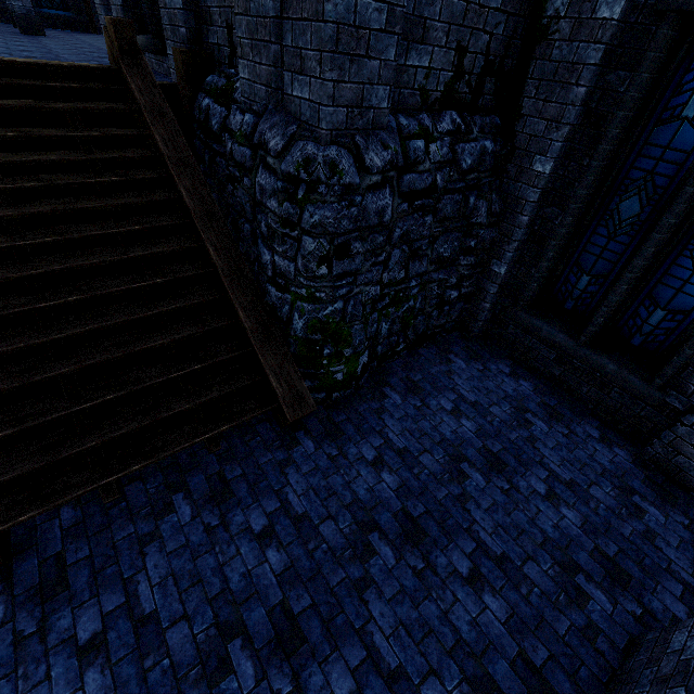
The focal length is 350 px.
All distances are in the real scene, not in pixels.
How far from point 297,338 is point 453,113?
3.47 metres

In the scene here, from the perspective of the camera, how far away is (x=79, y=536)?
3338mm

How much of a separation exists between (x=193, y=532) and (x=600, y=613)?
4011mm

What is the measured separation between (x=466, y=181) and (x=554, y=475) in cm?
400

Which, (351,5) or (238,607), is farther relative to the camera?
(238,607)

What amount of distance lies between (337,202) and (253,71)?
1.93 meters

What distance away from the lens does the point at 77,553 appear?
127 inches

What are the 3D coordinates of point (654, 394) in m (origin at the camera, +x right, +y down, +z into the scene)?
(4.00, 0.61, 4.51)

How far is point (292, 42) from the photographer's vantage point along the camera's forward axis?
3.22 meters

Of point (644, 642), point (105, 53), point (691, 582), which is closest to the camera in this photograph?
point (644, 642)

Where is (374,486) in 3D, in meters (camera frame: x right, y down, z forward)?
(0.32, 1.62, 4.04)

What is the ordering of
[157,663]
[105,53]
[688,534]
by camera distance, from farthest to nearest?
[105,53], [688,534], [157,663]

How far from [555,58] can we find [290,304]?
427 cm

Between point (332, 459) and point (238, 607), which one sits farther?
point (332, 459)

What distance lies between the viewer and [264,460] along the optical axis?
13.6 feet

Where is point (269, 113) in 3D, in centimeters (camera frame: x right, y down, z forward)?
(-86, -258, 384)

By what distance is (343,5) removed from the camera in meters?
2.77

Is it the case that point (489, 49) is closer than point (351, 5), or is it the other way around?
point (351, 5)

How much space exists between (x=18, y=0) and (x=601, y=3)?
17.7 metres

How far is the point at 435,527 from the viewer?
12.3 ft

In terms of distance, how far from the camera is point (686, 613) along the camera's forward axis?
3.39 m

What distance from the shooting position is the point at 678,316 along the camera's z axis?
445 centimetres

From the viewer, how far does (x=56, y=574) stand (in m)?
3.10
